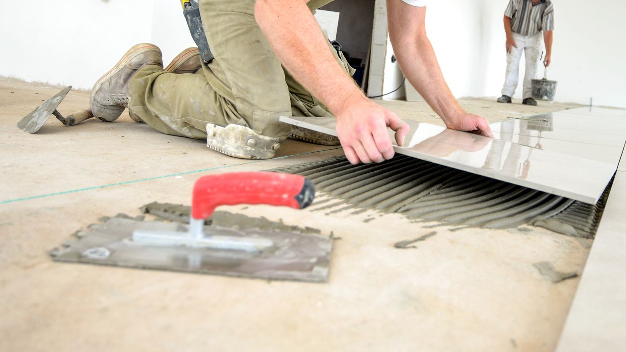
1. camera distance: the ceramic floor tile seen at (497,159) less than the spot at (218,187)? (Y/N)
N
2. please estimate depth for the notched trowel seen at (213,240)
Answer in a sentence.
Along the camera's viewing axis, the notched trowel seen at (213,240) is 64.9 centimetres out.
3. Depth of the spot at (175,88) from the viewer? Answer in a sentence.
The camera sees the spot at (175,88) at a depth of 123.7 centimetres.
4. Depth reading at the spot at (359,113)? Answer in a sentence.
Seen from the camera, the spot at (359,113) lies at a depth of 86.2 centimetres.
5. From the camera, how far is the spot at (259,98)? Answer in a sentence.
The camera is separated from the spot at (259,98) by 114.2 centimetres.
